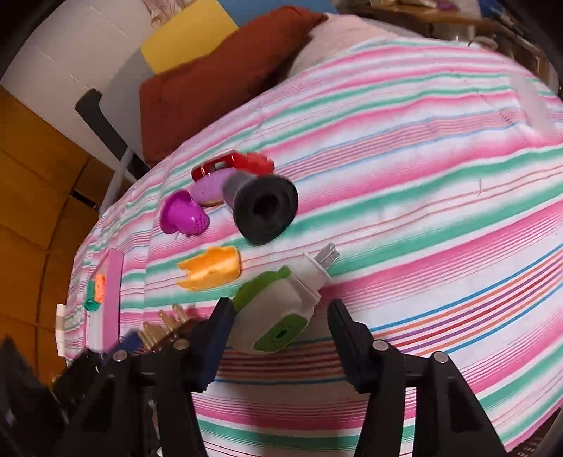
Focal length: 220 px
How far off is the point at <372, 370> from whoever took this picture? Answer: Roughly 66mm from the viewpoint.
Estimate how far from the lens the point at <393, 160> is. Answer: Roughly 168mm from the viewpoint.
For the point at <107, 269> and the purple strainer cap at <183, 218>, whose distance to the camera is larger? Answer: The farther one is the point at <107, 269>.
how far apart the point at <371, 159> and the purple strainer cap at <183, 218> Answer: It's about 201mm.
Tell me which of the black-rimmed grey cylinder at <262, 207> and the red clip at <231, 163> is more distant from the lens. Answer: The red clip is further.
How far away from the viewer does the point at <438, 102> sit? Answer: Roughly 163mm from the viewpoint.
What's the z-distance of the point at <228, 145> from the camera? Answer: Depth: 287mm.
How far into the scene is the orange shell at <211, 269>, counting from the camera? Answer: Around 182mm.
